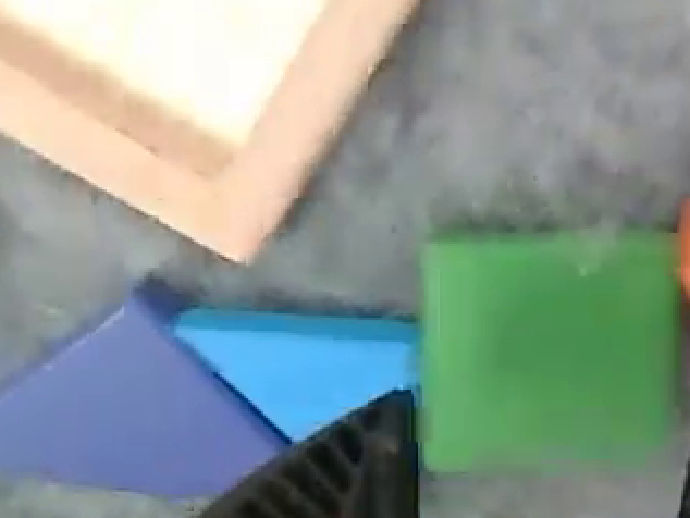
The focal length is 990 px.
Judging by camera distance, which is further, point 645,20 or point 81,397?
point 81,397

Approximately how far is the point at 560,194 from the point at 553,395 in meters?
0.029

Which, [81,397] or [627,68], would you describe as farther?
[81,397]

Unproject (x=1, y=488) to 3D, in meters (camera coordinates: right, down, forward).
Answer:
(-0.055, 0.037, 0.169)

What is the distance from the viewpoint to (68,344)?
147mm

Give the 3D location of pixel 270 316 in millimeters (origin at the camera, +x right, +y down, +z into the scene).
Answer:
(-11, 8, 146)

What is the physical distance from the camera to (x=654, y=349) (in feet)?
0.442

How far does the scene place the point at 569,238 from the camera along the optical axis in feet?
0.432

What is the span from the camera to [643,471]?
0.509 ft

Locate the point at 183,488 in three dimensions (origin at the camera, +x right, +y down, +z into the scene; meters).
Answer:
(-0.025, 0.035, 0.157)

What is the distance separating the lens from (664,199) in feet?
0.448

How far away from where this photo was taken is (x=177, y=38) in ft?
0.434

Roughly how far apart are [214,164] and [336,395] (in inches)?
1.52

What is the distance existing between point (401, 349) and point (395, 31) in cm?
4.5

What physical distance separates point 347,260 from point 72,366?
4.2cm

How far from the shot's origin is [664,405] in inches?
5.43

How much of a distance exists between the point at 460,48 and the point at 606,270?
0.036 metres

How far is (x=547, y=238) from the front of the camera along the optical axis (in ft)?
0.432

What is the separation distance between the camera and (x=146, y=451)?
154mm

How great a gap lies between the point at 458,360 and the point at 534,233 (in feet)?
0.069
